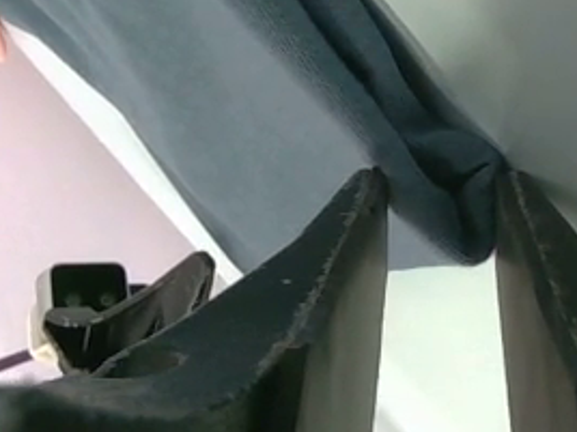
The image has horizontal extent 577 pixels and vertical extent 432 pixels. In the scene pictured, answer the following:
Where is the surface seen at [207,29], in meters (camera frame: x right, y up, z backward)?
(-0.019, 0.043, -0.192)

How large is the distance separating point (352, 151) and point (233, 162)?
72mm

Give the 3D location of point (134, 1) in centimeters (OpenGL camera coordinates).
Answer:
(-3.7, 5.2, -20.5)

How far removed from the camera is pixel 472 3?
12.8 cm

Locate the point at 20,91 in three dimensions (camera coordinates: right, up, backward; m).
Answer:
(-0.274, 0.132, -0.901)

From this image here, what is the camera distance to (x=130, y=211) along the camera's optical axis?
88.2 cm

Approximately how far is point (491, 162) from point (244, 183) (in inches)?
4.01

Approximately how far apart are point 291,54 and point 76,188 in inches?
29.64

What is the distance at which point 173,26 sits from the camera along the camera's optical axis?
8.10 inches

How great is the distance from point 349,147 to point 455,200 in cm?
2.5

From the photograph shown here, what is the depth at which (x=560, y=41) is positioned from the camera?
4.56 inches

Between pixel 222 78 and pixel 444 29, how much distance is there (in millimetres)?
78

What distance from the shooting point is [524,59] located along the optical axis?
0.126m

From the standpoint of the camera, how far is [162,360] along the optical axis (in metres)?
0.082

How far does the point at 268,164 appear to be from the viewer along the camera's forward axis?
8.52 inches

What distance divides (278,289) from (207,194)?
16.9cm

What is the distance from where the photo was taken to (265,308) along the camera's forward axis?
9.5 cm

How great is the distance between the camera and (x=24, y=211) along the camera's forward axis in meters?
0.868
